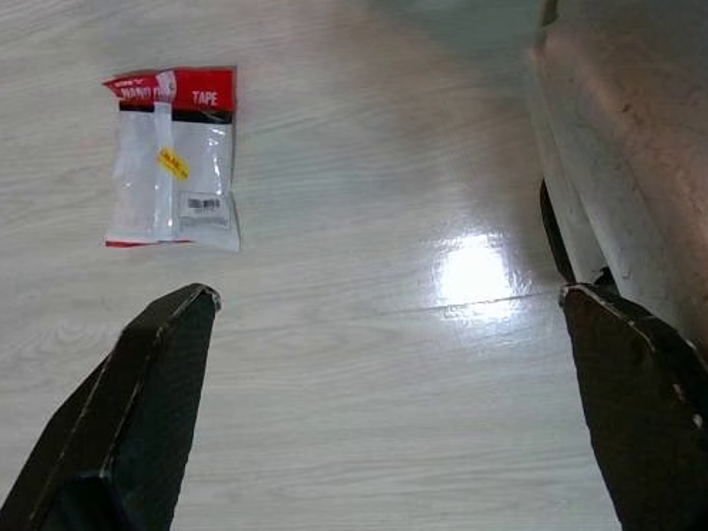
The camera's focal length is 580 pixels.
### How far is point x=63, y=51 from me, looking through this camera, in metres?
Roughly 0.526 m.

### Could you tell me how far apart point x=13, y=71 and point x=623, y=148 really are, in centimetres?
Roughly 58.7 cm.

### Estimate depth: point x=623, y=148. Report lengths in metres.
Roughly 0.115 m.

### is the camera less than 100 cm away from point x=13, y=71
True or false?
True.

